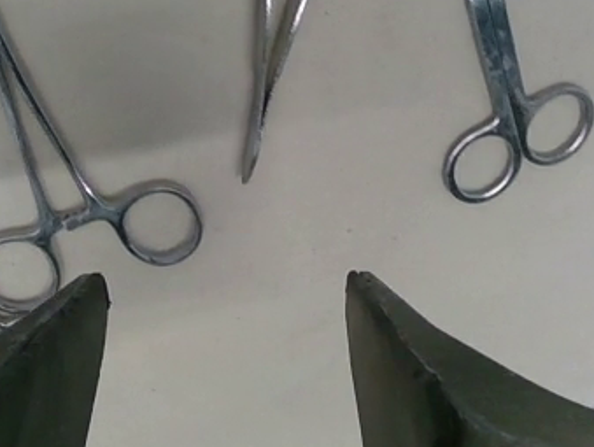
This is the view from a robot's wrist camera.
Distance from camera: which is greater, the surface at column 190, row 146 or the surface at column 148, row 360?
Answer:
It's the surface at column 148, row 360.
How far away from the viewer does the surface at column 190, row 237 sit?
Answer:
20.2 cm from the camera.
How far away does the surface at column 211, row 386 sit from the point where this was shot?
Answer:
Close to 24.0 cm.
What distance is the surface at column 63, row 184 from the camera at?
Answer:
Its depth is about 18.0 cm.
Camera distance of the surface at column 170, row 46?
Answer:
Its depth is about 16.7 cm.
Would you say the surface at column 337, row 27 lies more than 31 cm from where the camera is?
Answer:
nope
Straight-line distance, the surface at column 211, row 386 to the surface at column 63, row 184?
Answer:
Roughly 9.5 cm in a straight line.
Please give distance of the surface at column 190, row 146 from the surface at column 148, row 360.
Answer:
That's roughly 7.9 cm.
